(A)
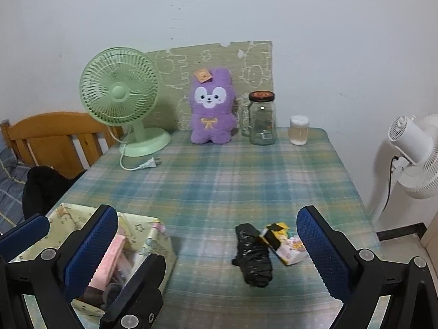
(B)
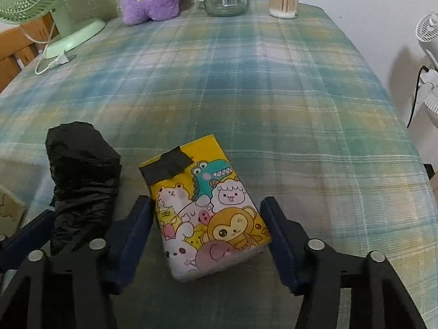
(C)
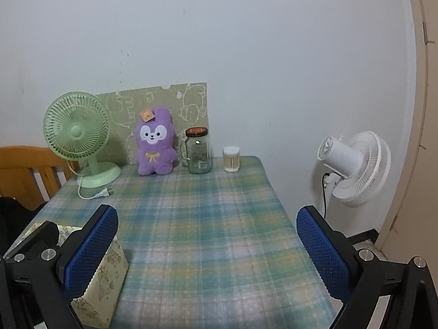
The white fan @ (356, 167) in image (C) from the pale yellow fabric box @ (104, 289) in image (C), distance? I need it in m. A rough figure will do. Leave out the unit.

0.79

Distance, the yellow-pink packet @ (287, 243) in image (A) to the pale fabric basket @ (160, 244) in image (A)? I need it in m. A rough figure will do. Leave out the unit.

0.18

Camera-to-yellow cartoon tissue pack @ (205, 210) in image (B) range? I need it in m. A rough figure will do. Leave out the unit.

0.10

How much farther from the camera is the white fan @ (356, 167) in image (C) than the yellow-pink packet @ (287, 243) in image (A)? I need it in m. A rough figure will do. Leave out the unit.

0.37

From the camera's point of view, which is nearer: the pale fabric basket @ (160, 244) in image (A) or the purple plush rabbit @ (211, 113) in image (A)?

pale fabric basket

